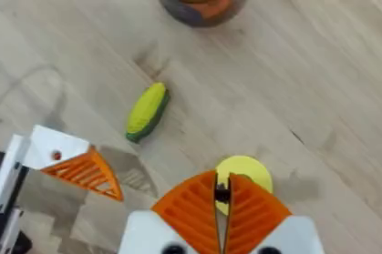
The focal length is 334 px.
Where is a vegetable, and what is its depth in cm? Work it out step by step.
Pixel: (147, 111)
Edges: (131, 141), (162, 82)
Size in the image = √((162 - 131)² + (141 - 82)²) = 67 px
Real size ≈ 9.2 cm
Distance = focal length · real size / size in the image = 334 · 9.2 / 67 = 45.9 cm
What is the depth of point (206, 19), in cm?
47.5
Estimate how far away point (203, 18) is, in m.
0.469
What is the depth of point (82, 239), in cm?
47.4
